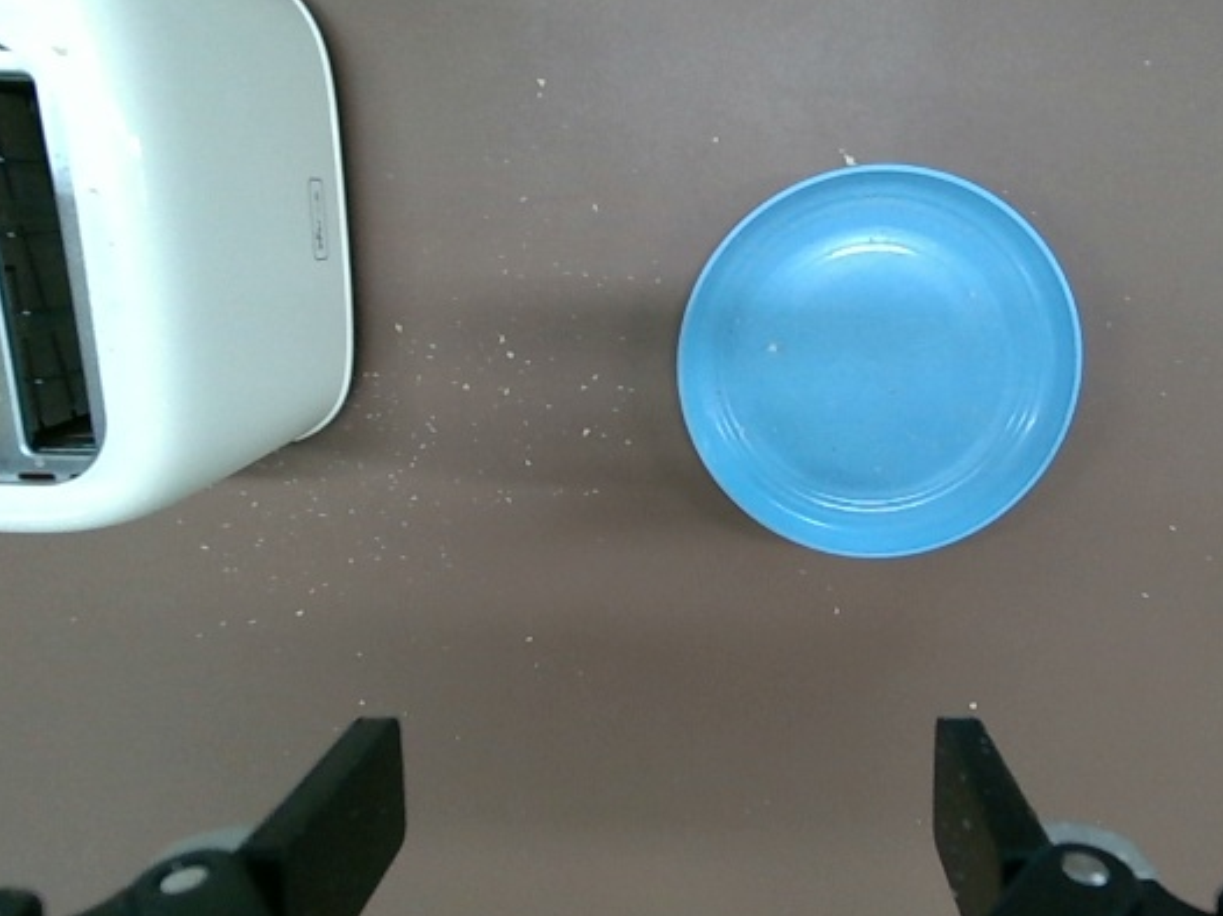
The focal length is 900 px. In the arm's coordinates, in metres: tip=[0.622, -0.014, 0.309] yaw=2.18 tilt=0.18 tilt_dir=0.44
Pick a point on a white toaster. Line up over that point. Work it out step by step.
White toaster: pixel (189, 203)
Spot straight below the gripper: (726, 361)
Error right in the image ≈ -0.183 m
Error up in the image ≈ 0.091 m
Image right, in the arm's axes = (cos(yaw), sin(yaw)) = (cos(2.18), sin(2.18)) = (-0.572, 0.820)
Image up, in the arm's axes = (-sin(yaw), cos(yaw)) = (-0.820, -0.572)
Move = error right * image right + error up * image up = -0.183 * (-0.572, 0.820) + 0.091 * (-0.820, -0.572) = (0.030, -0.202) m
New position = tip + move = (0.622, -0.014) + (0.030, -0.202) = (0.652, -0.216) m
Distance to move = sqrt(0.030^2 + (-0.202)^2) = 0.204 m
Lined up before the move (within 0.02 m)? 0.204 >= 0.02, so no
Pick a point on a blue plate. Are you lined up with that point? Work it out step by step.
Blue plate: pixel (882, 359)
Spot straight below the gripper: (726, 361)
Error right in the image ≈ 0.080 m
Error up in the image ≈ -0.001 m
Image right, in the arm's axes = (cos(yaw), sin(yaw)) = (cos(2.18), sin(2.18)) = (-0.572, 0.820)
Image up, in the arm's axes = (-sin(yaw), cos(yaw)) = (-0.820, -0.572)
Move = error right * image right + error up * image up = 0.080 * (-0.572, 0.820) + (-0.001) * (-0.820, -0.572) = (-0.045, 0.066) m
New position = tip + move = (0.622, -0.014) + (-0.045, 0.066) = (0.577, 0.052) m
Distance to move = sqrt((-0.045)^2 + 0.066^2) = 0.080 m
Lined up (within 0.02 m)? 0.080 >= 0.02, so no
